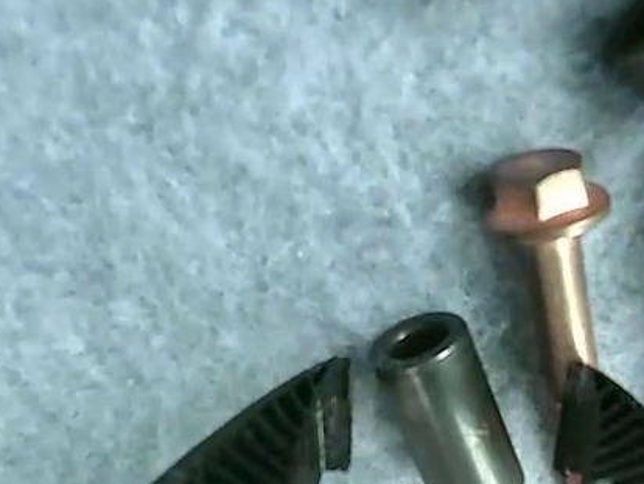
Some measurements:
Q: Find the distance between the sleeve at (447,419) and the camera. Measure in mm. No need to be exact.
A: Around 110 millimetres.
Q: What's the z-distance of the bolt at (556,248) from the camera, in mm? No need to be exact.
A: Around 106 millimetres.
Q: Please verify whether the lens is less than 200 millimetres from the spot at pixel (229,469). Write 1 for yes and 0 for no.
A: 1
Q: Estimate depth: the spot at pixel (413,476). Measure in mm. No need to be exact.
A: Around 129 millimetres.
